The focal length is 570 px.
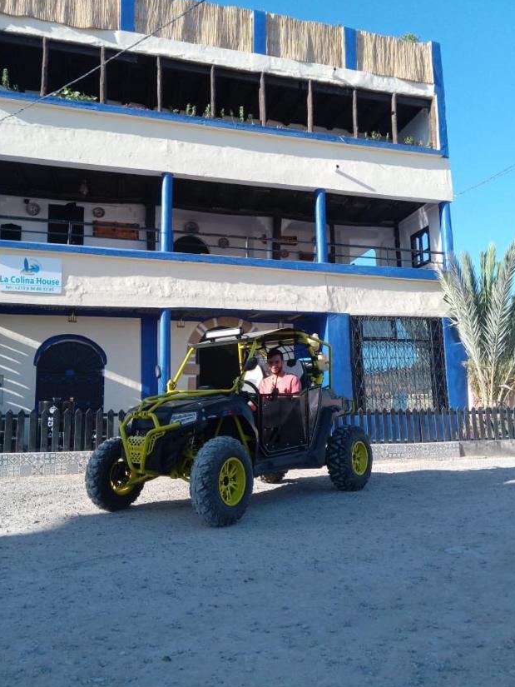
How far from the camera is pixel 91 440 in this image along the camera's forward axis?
1016cm

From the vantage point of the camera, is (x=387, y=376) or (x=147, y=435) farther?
(x=387, y=376)

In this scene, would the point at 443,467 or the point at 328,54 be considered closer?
the point at 443,467

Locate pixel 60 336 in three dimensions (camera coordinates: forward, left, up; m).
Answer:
(13.57, 4.70, 0.18)

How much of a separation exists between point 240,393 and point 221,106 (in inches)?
455

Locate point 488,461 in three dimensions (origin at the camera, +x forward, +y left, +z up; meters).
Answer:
(11.15, -4.50, -2.30)

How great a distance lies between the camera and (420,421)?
12.2 meters

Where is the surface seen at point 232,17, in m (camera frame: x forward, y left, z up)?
(14.16, 0.62, 8.05)

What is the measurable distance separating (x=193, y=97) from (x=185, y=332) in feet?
20.6

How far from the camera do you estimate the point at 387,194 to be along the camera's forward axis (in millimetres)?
14795

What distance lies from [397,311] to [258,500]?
8.56 meters

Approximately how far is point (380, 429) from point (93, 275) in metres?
6.92

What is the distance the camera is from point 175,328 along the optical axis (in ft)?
47.8

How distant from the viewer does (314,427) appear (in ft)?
23.6

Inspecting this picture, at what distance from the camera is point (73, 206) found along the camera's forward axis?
14.7 metres

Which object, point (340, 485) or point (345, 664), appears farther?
point (340, 485)

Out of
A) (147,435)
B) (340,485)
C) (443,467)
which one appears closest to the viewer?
(147,435)

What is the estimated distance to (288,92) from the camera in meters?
14.9

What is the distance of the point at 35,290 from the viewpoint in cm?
1179

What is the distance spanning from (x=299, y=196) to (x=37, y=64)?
7137mm

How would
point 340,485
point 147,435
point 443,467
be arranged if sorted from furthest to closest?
point 443,467, point 340,485, point 147,435

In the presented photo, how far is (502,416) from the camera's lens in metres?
12.7

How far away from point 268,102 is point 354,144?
2.73m
